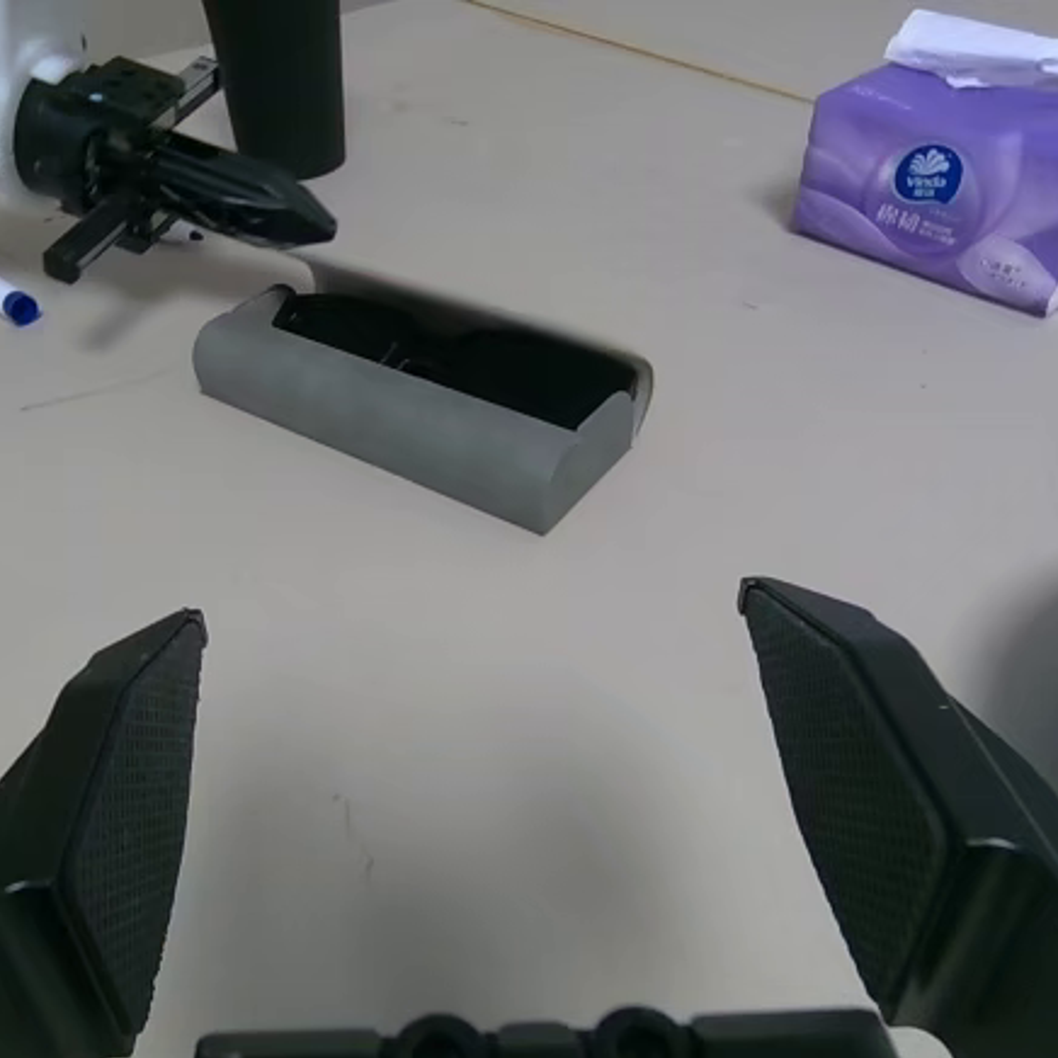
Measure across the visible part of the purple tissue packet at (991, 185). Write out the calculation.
Real size ≈ 8.0 cm
Endpoints: (979, 295), (1003, 87)
Apparent size = √((1003 − 979)² + (295 − 87)²) = 209 px
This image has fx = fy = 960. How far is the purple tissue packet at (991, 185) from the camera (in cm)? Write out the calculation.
Distance = focal length × real size / apparent size = 960 × 8.0 / 209 = 36.7 cm
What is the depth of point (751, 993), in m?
0.190
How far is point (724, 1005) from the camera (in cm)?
18.9
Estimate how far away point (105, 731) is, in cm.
9.6
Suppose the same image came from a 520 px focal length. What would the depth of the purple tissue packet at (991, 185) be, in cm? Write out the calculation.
Distance = focal length × real size / apparent size = 520 × 8.0 / 209 = 19.9 cm
